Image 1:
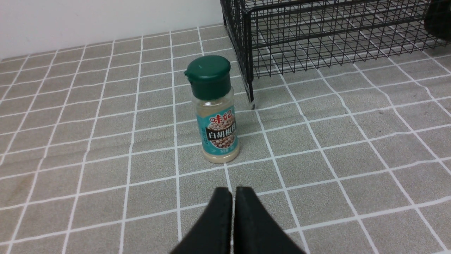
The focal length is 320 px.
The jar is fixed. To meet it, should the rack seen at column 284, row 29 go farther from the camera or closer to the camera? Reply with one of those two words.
closer
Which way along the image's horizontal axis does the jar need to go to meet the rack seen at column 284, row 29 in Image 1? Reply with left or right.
right
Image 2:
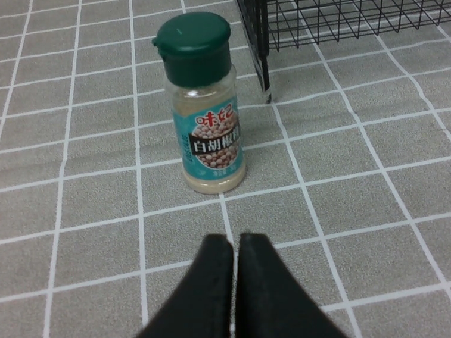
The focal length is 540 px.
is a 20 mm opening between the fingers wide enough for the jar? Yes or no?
No
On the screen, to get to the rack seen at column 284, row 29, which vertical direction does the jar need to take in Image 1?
up
